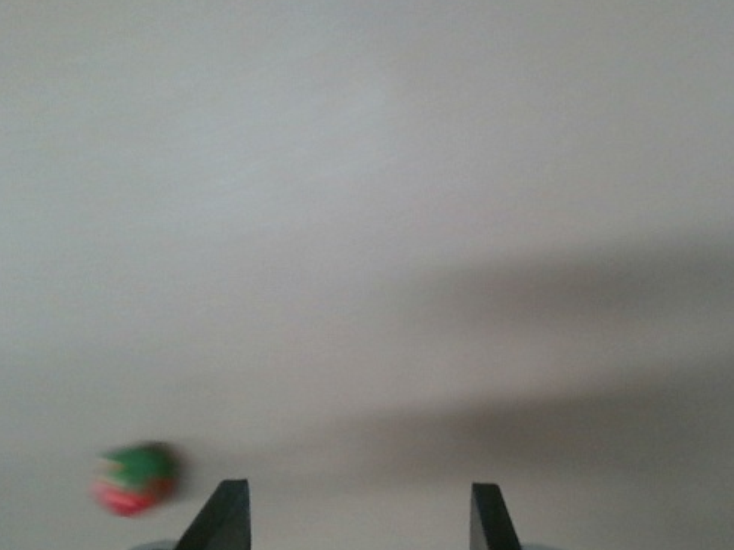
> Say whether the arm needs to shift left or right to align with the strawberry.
Left
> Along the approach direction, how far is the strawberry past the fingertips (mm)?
104 mm
